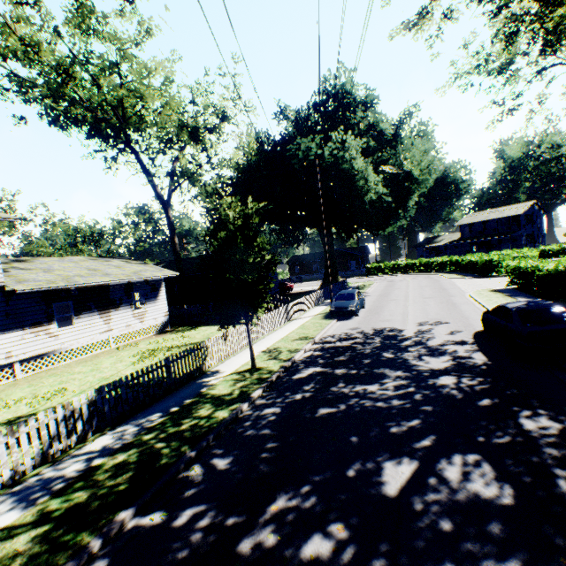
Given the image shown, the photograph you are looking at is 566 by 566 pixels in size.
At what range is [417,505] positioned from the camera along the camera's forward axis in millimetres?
4586

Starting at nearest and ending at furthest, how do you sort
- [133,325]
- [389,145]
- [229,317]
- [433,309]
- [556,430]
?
[556,430] → [229,317] → [433,309] → [133,325] → [389,145]

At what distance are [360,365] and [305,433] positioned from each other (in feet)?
15.0

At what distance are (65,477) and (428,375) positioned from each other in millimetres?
10074

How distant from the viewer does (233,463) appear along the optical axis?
616 cm

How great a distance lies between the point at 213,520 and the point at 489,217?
6477 centimetres

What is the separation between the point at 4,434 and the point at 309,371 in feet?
32.7

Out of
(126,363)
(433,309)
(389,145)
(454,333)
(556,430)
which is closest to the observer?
(556,430)

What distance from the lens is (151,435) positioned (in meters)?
7.49

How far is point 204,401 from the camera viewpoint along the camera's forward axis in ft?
30.0

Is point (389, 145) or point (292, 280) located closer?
point (389, 145)

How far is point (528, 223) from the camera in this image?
167 feet

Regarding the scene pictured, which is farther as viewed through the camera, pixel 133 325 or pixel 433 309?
pixel 133 325

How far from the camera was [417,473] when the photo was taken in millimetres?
5234

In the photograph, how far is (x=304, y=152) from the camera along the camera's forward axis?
105 ft

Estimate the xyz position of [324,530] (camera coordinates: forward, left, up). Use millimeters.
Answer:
(4367, -635, -3814)

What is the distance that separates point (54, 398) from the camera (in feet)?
37.1

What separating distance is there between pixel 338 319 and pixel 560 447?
1414 cm

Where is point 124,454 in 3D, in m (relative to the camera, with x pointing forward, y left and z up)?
(6.82, 3.82, -4.12)

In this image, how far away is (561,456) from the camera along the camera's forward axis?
17.1 feet

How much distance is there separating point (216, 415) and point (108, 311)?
1473 centimetres

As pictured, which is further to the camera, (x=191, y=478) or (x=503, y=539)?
(x=191, y=478)

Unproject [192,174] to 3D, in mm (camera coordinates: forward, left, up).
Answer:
(26781, 8578, 10252)
